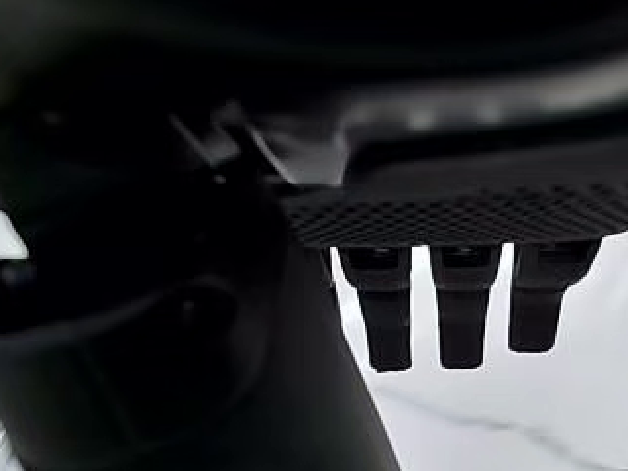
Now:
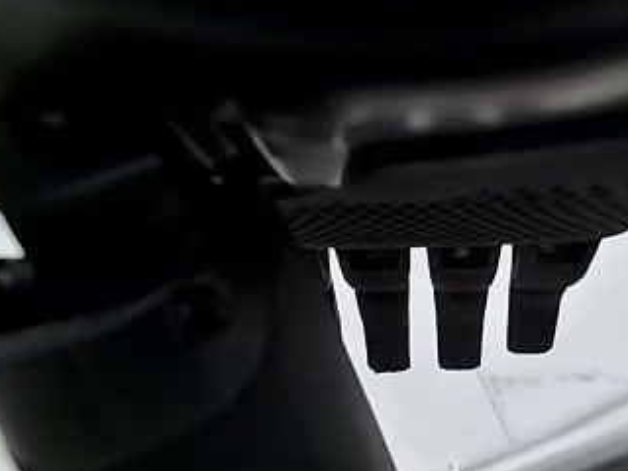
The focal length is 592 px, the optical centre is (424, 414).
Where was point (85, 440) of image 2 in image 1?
on the gripper
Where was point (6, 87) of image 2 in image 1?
on the gripper
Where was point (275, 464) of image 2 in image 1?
on the gripper
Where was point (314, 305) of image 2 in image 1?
on the gripper
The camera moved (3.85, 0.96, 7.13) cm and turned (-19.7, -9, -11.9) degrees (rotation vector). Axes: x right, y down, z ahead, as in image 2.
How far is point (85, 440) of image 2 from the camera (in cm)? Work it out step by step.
Match in image 1: it moves with the camera, so can't triangulate
Estimated depth ≈ 5.3 cm
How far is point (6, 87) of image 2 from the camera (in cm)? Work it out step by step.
Match in image 1: it moves with the camera, so can't triangulate
Estimated depth ≈ 4.6 cm
